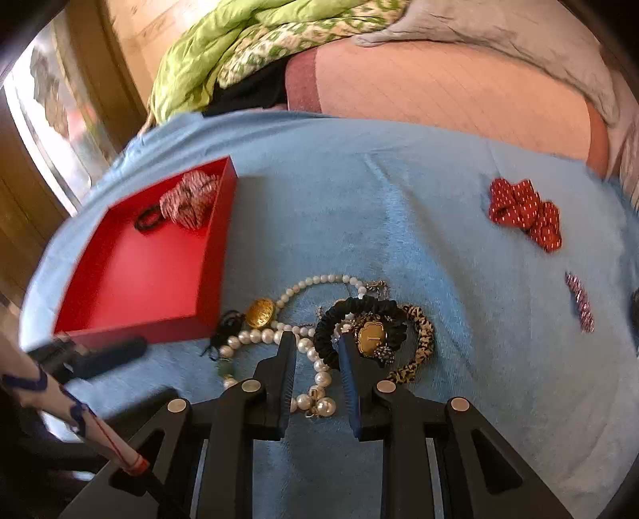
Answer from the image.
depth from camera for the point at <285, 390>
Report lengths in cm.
8.2

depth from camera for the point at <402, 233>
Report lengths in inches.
7.9

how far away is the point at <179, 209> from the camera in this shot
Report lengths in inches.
9.1

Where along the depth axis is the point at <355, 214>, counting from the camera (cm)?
22.8

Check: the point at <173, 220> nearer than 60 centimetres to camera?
Yes.

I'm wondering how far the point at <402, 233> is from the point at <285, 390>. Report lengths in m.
0.167

